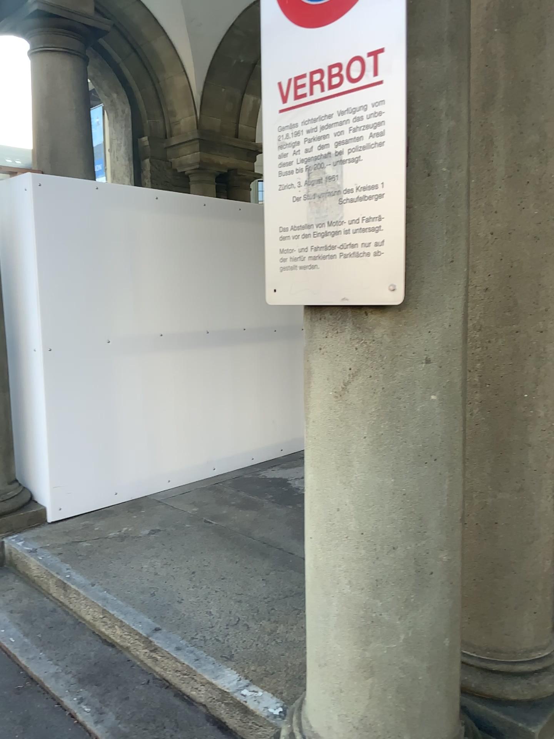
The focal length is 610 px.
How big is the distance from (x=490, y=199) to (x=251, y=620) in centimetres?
194

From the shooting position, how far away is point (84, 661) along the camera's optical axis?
2600 mm

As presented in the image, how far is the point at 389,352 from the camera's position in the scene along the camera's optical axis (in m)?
1.39

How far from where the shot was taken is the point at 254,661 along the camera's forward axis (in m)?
2.36

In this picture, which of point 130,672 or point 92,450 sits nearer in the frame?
point 130,672

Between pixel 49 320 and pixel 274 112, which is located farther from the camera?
pixel 49 320

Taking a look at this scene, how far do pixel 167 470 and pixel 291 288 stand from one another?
318 centimetres

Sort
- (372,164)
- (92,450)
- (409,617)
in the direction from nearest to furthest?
(372,164)
(409,617)
(92,450)

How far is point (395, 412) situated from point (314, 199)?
527 mm

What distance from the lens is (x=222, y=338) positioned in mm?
4699

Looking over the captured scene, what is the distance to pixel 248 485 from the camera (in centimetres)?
448

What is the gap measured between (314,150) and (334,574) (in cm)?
102

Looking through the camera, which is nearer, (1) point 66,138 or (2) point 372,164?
(2) point 372,164

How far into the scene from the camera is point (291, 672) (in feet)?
7.48

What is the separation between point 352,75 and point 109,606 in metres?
2.50

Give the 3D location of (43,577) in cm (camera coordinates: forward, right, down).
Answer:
(315, -120, 111)

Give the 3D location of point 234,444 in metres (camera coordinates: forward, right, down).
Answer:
(4.87, -0.33, 0.66)

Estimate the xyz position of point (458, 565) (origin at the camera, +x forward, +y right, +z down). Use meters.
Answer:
(1.98, 0.59, 0.66)

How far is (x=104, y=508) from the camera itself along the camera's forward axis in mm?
4016

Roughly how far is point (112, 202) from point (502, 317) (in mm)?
2847

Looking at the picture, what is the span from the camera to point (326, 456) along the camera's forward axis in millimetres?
1492

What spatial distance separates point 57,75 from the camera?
378 cm

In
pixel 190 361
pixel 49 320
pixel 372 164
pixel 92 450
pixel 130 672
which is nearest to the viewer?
pixel 372 164
